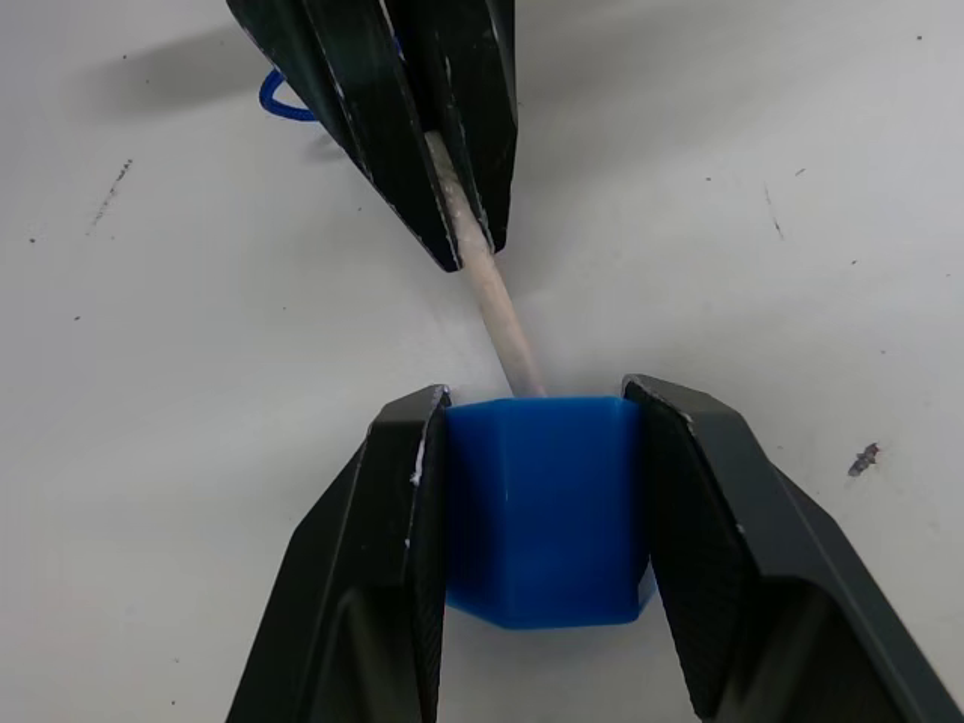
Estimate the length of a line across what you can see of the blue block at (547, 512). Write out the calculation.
True size ≈ 3.0 cm
Opposite edges: (542, 397), (552, 626)
Size in pixels = √((552 − 542)² + (626 − 397)²) = 229 px
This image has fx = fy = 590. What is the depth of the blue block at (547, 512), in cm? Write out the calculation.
Depth = focal length × true size / size in pixels = 590 × 3.0 / 229 = 7.7 cm
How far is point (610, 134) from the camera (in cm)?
11.7
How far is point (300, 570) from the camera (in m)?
0.061
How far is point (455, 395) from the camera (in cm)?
10.3
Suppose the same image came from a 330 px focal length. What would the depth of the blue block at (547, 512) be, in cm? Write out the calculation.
Depth = focal length × true size / size in pixels = 330 × 3.0 / 229 = 4.3 cm
